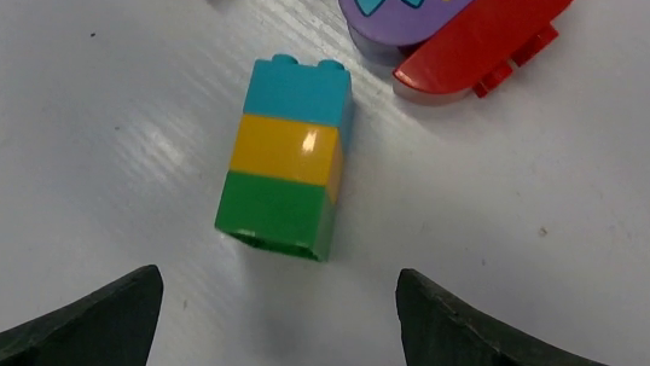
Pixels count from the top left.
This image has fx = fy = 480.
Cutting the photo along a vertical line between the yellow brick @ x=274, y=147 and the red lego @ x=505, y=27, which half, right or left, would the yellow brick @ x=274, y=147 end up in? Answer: left
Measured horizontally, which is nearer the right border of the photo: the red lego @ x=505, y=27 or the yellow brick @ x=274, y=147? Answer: the red lego
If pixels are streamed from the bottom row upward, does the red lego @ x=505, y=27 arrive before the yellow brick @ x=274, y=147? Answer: no
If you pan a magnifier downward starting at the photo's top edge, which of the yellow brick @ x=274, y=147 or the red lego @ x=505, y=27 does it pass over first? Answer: the red lego
